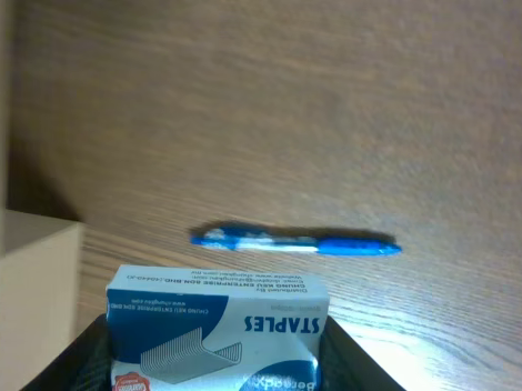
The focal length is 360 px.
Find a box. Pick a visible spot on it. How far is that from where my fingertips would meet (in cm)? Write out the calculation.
Where the fingertips would meet: pixel (214, 331), depth ≈ 9.5 cm
Box: pixel (217, 329), depth ≈ 8.1 cm
Ahead = object depth − fingertip depth = 8.1 − 9.5 = -1.4 cm
Right of the fingertips ≈ 0.1 cm
Down from the fingertips ≈ -0.5 cm
Distance = √(ahead² + right² + down²) = √((-1.4)² + 0.1² + (-0.5)²) = 1.5 cm
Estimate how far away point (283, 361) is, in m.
0.082
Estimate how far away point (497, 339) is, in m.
0.254
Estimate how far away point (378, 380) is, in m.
0.061
